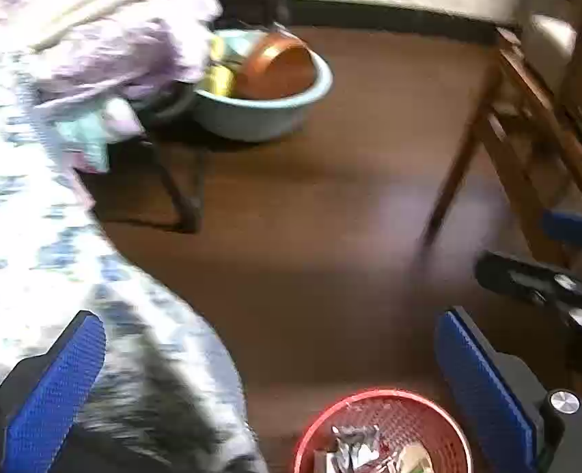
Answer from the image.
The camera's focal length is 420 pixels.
Can you tell how far pixel (x=24, y=295) is from the camera? Measure in inches. Roughly is fine.
-> 6 inches
Please tell me whether pixel (x=403, y=97) or pixel (x=223, y=99) is farther from the camera.
A: pixel (x=223, y=99)
B: pixel (x=403, y=97)
-> B
Depth estimate for pixel (x=429, y=324), please.
A: 3 inches
B: 29 inches
C: 7 inches
D: 14 inches
-> B
From the camera's point of view, which is nearer: pixel (x=462, y=134) or pixel (x=50, y=426)?
A: pixel (x=462, y=134)
B: pixel (x=50, y=426)
-> B
